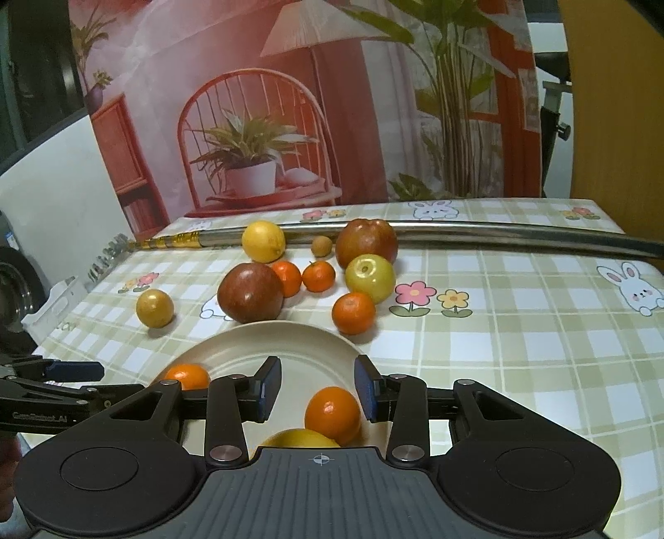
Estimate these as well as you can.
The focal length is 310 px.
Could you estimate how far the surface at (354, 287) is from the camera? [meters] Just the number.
0.281
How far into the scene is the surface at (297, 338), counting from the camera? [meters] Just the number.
0.253
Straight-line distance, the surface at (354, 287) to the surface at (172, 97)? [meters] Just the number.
0.733
